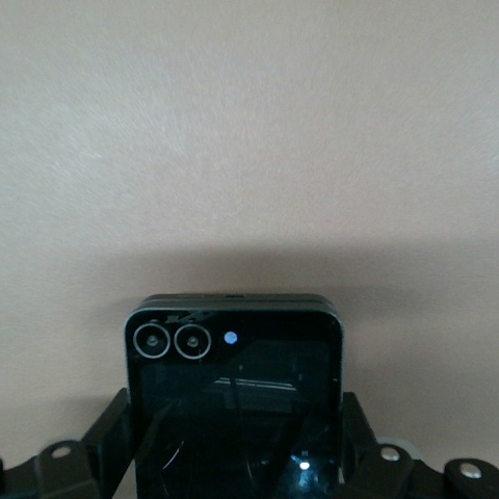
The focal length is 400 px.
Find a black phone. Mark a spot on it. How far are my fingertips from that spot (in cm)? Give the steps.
Where the fingertips would meet: at (237, 406), depth ≈ 16.4 cm
Black phone: at (235, 373), depth ≈ 13.1 cm
Ahead = object depth - fingertip depth = 13.1 - 16.4 = -3.3 cm
Right of the fingertips ≈ 0.1 cm
Down from the fingertips ≈ -2.3 cm
Straight-line distance = √(ahead² + right² + down²) = √((-3.3)² + 0.1² + (-2.3)²) = 4.0 cm
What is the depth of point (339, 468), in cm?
13.4
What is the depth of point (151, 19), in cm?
14.9
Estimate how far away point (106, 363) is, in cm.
16.0
